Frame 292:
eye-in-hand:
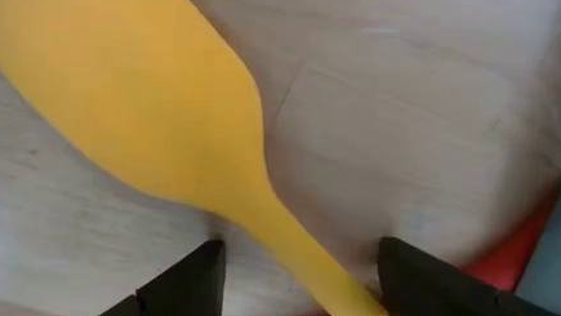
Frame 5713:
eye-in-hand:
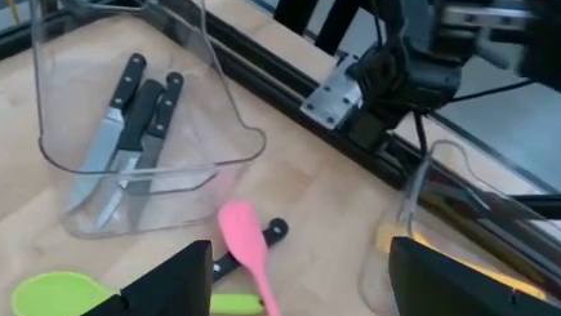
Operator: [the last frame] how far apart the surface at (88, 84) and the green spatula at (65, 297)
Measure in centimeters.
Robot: 25.2 cm
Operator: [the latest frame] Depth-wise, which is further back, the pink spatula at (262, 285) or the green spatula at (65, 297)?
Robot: the pink spatula
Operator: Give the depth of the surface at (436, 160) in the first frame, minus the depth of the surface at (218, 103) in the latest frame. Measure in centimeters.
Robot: -42.3 cm
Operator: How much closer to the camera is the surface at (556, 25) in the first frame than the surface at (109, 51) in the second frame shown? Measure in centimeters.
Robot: 42.7 cm
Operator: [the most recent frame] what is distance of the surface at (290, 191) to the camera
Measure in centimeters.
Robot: 46.2 cm
